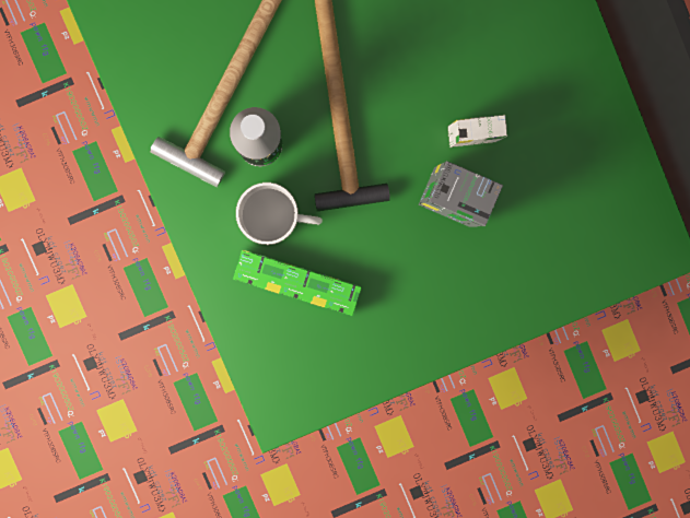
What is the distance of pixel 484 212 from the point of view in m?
1.26

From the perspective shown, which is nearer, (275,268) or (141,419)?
(275,268)

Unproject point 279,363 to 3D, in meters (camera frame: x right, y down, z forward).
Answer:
(-0.100, 0.158, 1.367)

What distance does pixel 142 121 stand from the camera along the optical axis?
1.35 metres

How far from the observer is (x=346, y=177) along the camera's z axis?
1.34 metres

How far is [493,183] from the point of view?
4.123 ft

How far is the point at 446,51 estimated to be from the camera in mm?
1368

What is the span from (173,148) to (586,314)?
671mm

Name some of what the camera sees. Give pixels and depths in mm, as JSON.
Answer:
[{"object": "mug", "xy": [269, 213], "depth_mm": 1357}, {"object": "hammer", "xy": [220, 99], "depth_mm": 1329}, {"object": "box", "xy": [477, 130], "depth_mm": 1296}, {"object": "bottle", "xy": [256, 136], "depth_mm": 1148}]

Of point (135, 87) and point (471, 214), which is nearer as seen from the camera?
point (471, 214)

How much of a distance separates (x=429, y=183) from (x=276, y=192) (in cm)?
22.9

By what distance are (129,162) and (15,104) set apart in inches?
10.93

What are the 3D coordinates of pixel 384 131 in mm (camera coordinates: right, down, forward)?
(59, -191, 1367)

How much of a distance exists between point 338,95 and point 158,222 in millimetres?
801

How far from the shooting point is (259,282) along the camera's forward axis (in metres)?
1.32

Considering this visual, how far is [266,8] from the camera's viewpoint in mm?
1329

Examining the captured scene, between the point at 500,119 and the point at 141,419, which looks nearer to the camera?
the point at 500,119

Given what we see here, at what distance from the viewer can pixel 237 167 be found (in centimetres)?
135.7
